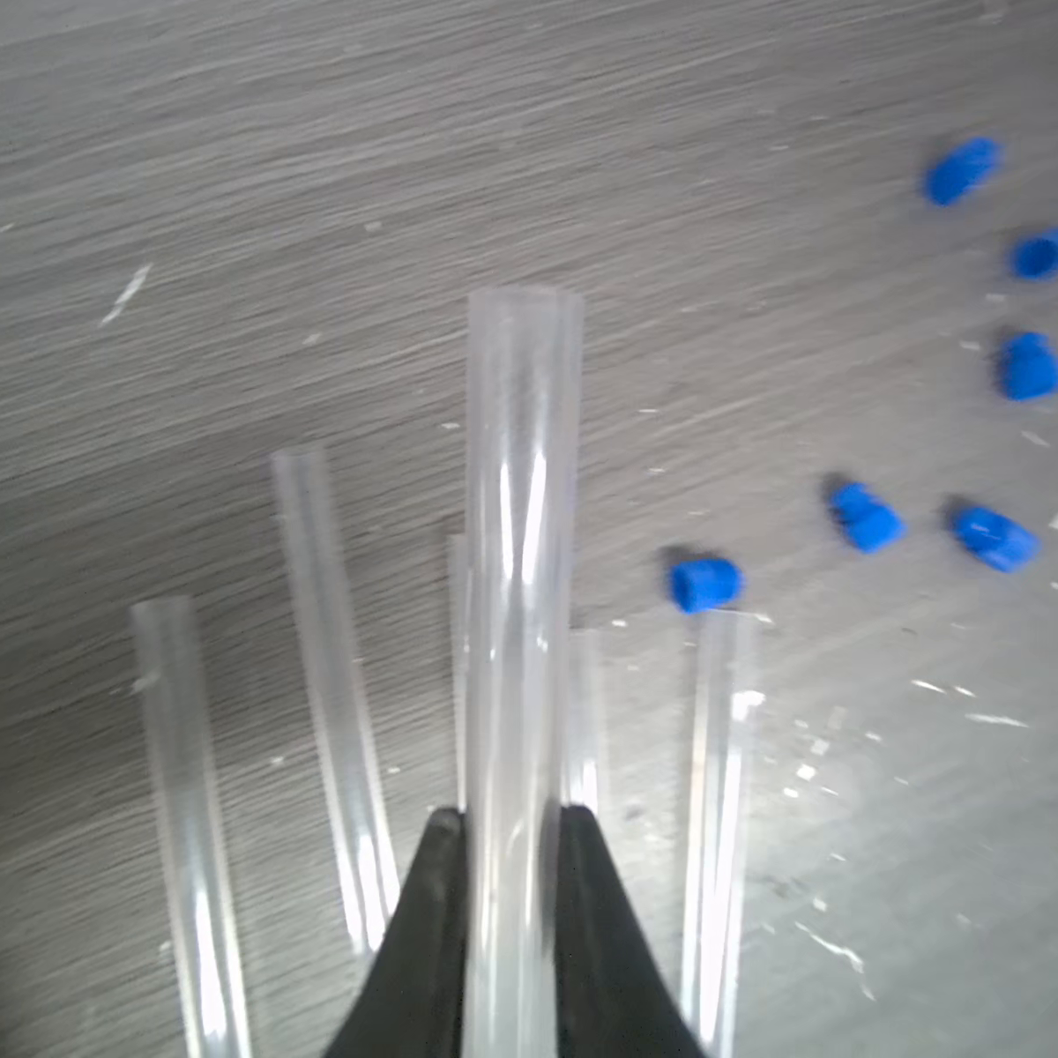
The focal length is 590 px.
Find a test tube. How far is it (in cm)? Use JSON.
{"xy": [164, 622], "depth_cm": 18.4}
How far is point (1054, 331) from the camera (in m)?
0.223
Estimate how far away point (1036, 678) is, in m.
0.206
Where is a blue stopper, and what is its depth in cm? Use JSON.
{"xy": [705, 582], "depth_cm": 19.2}
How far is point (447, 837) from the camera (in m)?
0.083
